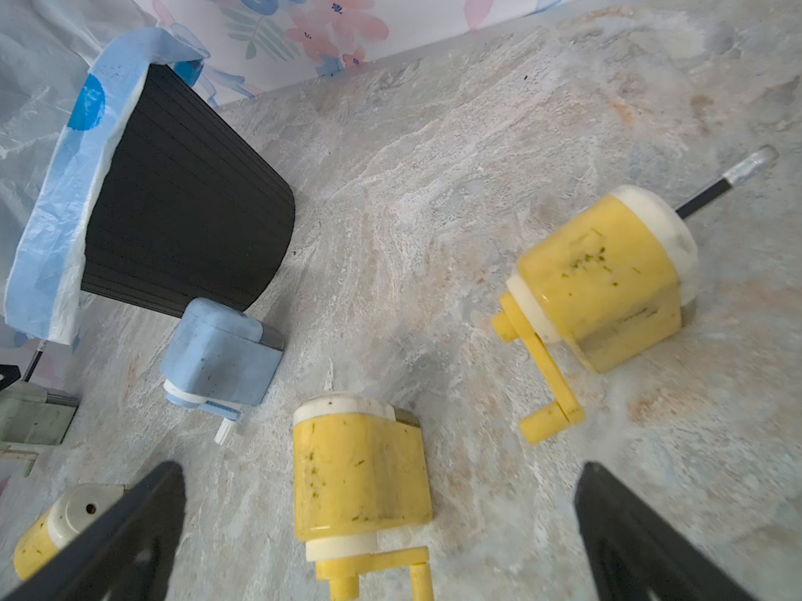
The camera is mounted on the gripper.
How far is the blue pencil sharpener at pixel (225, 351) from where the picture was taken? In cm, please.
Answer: Roughly 31.7 cm.
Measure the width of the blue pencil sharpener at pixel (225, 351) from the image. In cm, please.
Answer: Roughly 8.6 cm.
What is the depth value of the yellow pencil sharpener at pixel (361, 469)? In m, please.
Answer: Roughly 0.201 m.
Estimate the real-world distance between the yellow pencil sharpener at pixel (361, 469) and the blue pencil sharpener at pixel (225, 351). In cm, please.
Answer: Roughly 16.5 cm.
